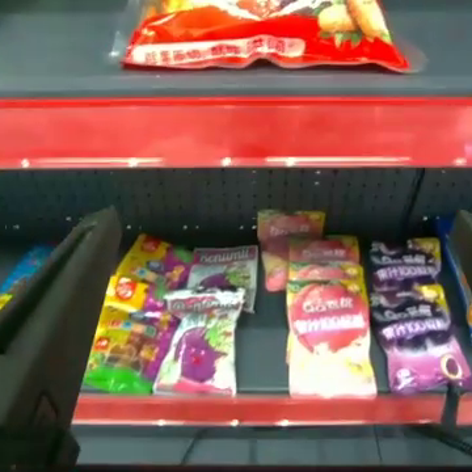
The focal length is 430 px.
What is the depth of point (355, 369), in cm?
56.0
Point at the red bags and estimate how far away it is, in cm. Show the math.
Position in the image: (264, 33)
Edge pixels: (133, 32), (393, 36)
Span in pixels = sqrt((393 - 133)^2 + (36 - 32)^2) = 260 px
Real span ≈ 15.8 cm
Distance = focal length * real span / span in pixels = 430 * 15.8 / 260 = 26.1 cm
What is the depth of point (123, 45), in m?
0.271
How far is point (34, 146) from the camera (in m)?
0.253
